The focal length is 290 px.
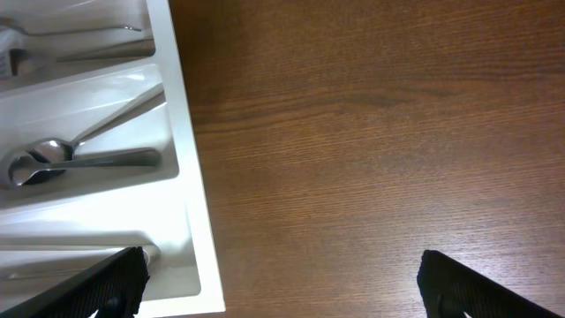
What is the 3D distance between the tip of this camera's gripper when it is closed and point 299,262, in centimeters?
20.0

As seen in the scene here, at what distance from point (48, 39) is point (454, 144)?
0.417m

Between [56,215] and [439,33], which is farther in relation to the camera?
[56,215]

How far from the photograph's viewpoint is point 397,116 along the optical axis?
265 millimetres

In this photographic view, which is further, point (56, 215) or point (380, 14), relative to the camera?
point (56, 215)

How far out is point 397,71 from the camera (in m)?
0.264

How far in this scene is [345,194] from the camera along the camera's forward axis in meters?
0.274

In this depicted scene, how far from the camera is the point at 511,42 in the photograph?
25.1cm

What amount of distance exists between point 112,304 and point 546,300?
348 mm

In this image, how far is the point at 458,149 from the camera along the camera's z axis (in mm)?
260

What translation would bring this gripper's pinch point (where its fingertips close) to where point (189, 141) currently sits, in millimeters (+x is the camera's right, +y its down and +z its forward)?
(-73, -48, 138)

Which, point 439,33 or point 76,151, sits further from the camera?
point 76,151

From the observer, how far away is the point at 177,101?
0.762 feet

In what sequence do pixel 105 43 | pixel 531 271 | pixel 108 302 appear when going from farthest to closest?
pixel 105 43
pixel 531 271
pixel 108 302

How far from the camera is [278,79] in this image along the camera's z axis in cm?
27.7

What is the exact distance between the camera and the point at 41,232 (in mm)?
311

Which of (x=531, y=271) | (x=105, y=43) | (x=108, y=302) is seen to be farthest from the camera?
(x=105, y=43)

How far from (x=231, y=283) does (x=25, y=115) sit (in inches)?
10.80

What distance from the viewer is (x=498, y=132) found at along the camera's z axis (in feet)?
0.838

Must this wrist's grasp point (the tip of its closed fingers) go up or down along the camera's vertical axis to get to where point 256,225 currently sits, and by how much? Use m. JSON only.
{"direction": "down", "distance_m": 0.032}

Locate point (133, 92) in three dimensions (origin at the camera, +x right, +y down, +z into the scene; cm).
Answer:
(-14.5, -6.5, 28.2)

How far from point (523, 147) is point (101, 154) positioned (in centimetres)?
40.9

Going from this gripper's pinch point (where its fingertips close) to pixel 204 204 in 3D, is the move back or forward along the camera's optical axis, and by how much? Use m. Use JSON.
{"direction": "forward", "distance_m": 0.140}

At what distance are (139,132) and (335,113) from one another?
200mm

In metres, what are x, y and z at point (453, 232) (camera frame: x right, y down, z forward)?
(0.161, 0.069, 0.263)

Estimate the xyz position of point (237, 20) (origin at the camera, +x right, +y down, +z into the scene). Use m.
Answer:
(-0.042, -0.134, 0.279)
